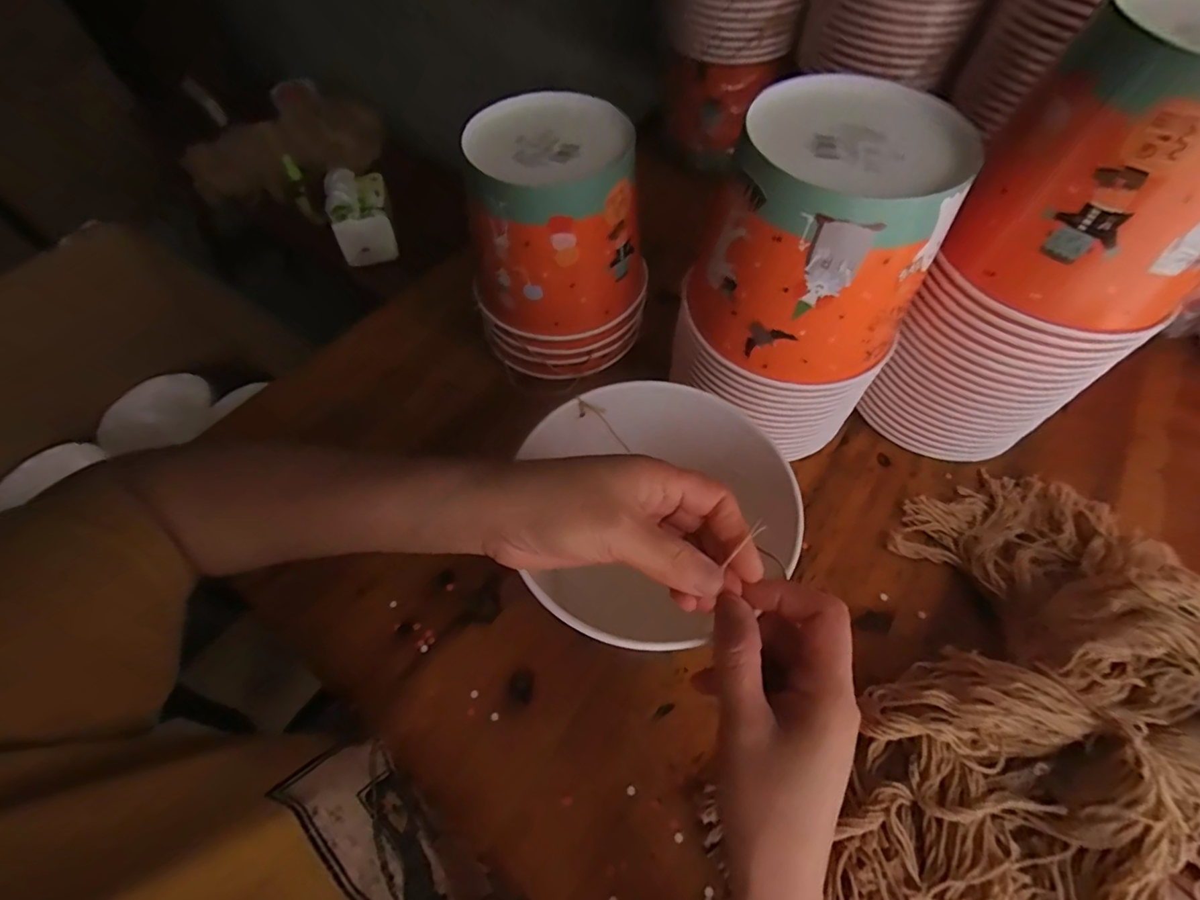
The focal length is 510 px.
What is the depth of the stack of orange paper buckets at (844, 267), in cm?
37.8
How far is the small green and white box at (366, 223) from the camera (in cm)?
89.0
